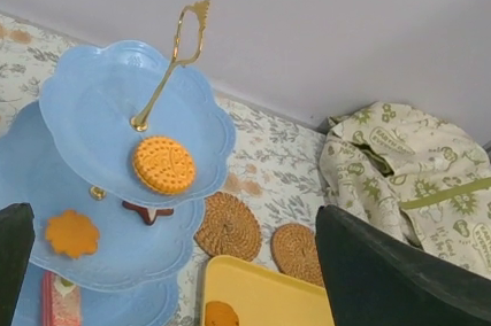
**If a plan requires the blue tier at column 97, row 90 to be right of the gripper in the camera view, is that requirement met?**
no

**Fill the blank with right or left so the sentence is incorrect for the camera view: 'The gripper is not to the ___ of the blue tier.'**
right

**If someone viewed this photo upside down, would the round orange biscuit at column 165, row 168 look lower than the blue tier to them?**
no

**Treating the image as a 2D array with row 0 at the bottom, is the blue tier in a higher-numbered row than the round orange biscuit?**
yes

